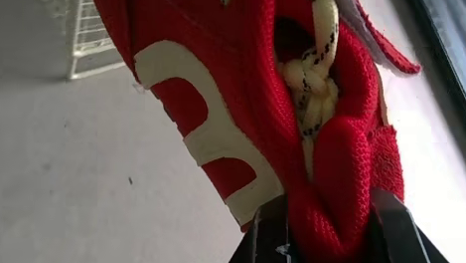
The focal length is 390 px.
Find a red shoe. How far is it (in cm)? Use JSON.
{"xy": [275, 119], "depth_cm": 8.4}
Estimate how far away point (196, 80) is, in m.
0.106
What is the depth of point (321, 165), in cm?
7.9
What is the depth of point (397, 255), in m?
0.066
